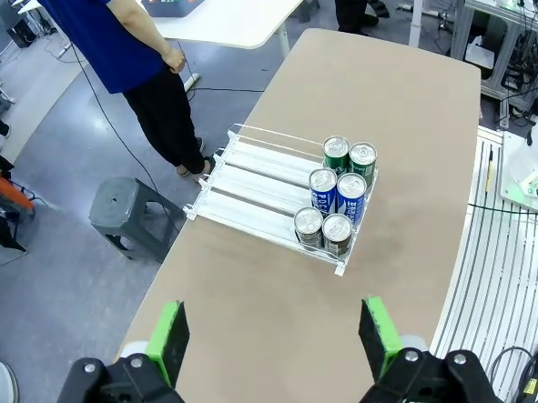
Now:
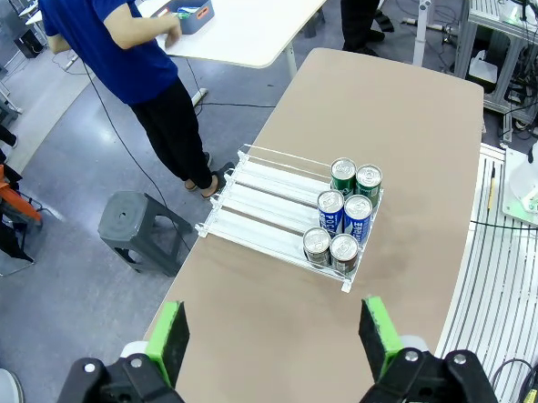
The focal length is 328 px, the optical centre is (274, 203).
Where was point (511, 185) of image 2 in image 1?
[509, 168]
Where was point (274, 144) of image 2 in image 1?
[265, 123]
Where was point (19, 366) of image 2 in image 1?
[13, 357]
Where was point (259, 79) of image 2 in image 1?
[253, 64]
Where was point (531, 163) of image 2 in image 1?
[530, 146]
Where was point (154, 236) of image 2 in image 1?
[146, 222]
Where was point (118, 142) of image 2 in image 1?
[110, 129]
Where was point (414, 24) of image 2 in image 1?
[410, 9]
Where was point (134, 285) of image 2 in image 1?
[126, 272]
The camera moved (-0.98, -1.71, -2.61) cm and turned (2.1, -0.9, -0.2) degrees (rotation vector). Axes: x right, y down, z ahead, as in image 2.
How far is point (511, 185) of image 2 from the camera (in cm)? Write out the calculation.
Same point in image 1: (509, 168)
Lens distortion: too large to triangulate
Depth ≈ 79.7 cm
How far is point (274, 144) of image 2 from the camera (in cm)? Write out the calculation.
Same point in image 1: (265, 123)
Lens distortion: small
Corrected for the turn = (265, 123) rotated by (-2.1, 0.9, 0.2) degrees = (270, 136)
Parallax in y = 136 - 144 = -8 px, too small to triangulate
Depth ≈ 86.9 cm
